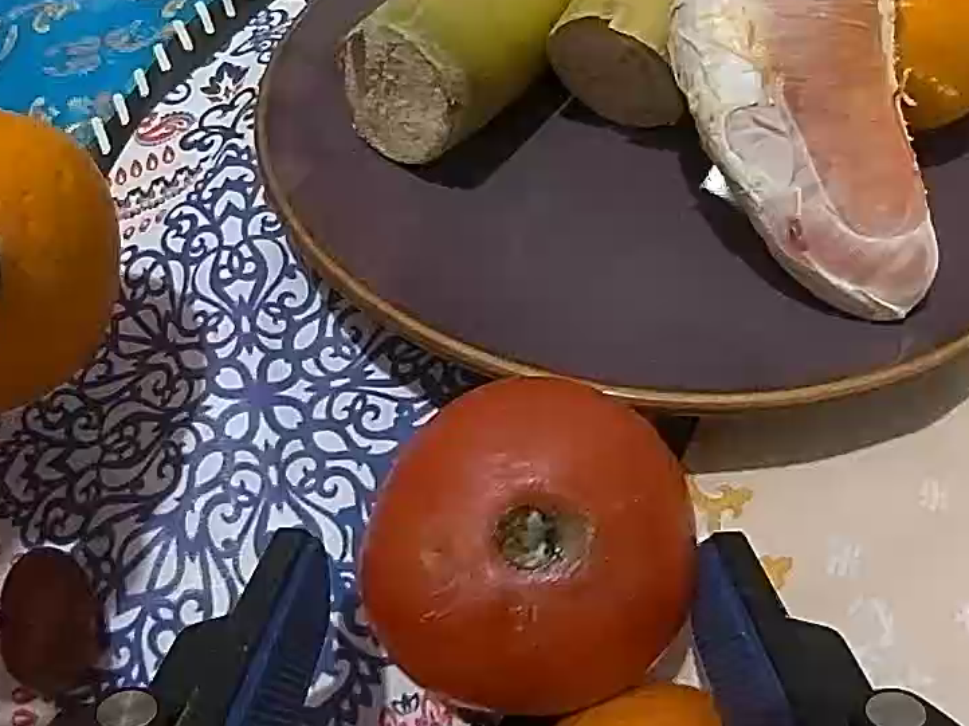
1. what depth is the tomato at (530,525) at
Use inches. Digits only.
3.9
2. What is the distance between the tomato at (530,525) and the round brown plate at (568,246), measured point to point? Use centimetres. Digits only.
8.4
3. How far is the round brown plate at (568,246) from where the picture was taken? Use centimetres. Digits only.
17.0
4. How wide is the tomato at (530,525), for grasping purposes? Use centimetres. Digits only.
4.3
